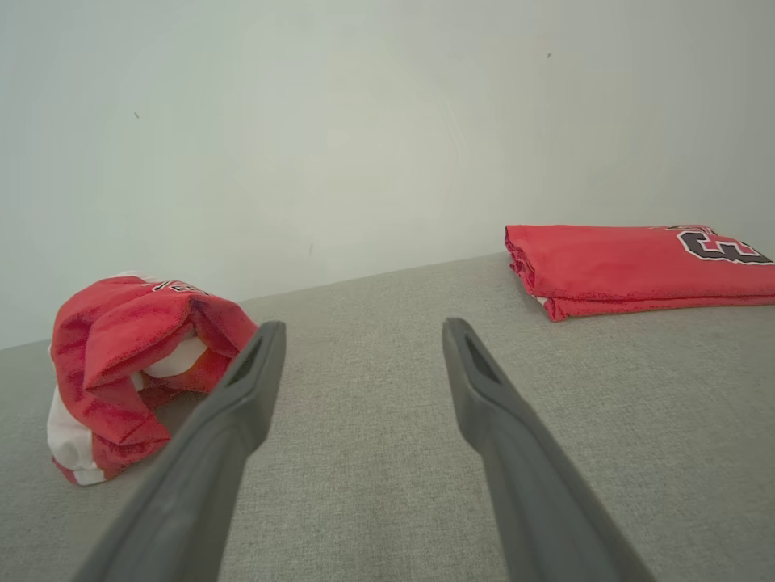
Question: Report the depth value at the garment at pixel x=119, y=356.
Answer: 21.9 centimetres

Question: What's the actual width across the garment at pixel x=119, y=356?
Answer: 13.6 centimetres

